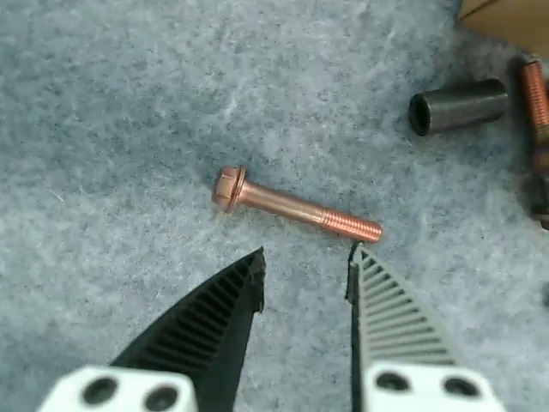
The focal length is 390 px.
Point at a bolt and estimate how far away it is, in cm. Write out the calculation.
Position in the image: (292, 202)
Edge pixels: (215, 184), (361, 218)
Apparent span = sqrt((361 - 215)**2 + (218 - 184)**2) = 150 px
Real span ~ 6.5 cm
Distance from the camera = focal length * real span / apparent span = 390 * 6.5 / 150 = 16.9 cm
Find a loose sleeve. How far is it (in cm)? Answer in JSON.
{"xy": [460, 105], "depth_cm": 15.9}
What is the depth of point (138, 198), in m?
0.163
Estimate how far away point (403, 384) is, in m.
0.075
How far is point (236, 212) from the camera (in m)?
0.168
